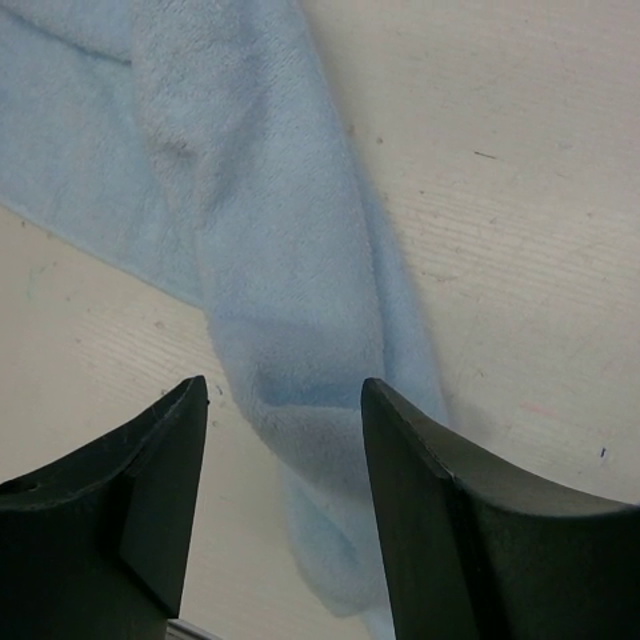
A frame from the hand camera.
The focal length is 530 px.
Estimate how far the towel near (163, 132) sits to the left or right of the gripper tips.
Approximately 5.2 cm left.

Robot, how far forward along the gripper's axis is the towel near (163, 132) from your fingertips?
It's 12.6 cm.

